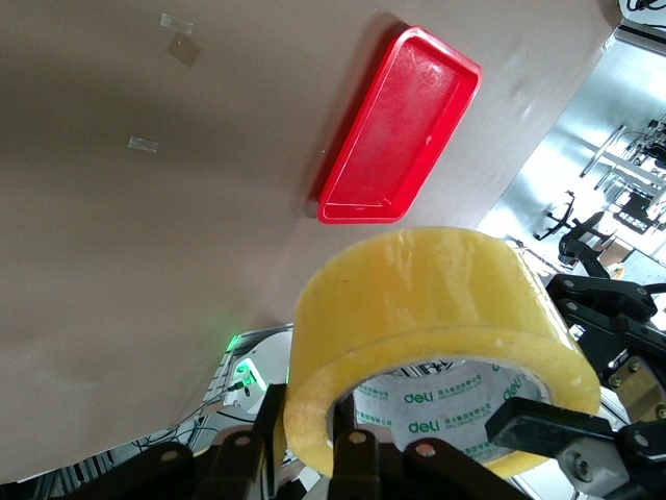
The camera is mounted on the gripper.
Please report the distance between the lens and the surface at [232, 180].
Somewhere near 0.566 metres.
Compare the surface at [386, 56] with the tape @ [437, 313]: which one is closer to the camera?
The tape @ [437, 313] is in front.
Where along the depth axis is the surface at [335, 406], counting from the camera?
That's 0.137 metres.
